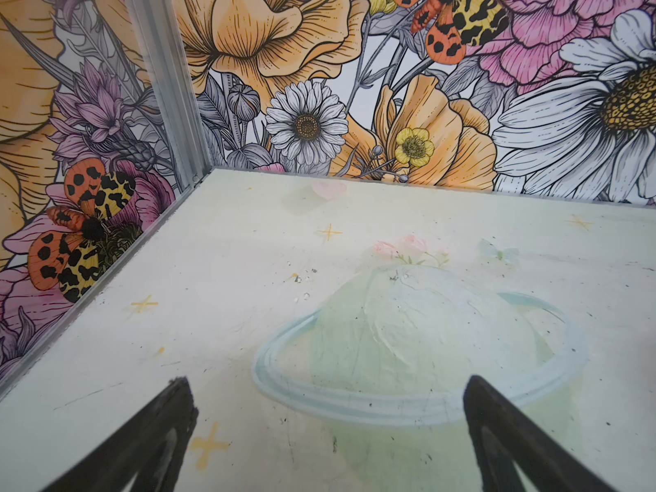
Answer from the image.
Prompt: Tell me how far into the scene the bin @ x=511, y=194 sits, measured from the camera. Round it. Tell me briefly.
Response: I can't spot any bin.

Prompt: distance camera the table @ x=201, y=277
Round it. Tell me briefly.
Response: Depth: 28cm.

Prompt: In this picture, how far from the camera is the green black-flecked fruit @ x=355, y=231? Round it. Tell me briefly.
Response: I don't see any green black-flecked fruit in this image.

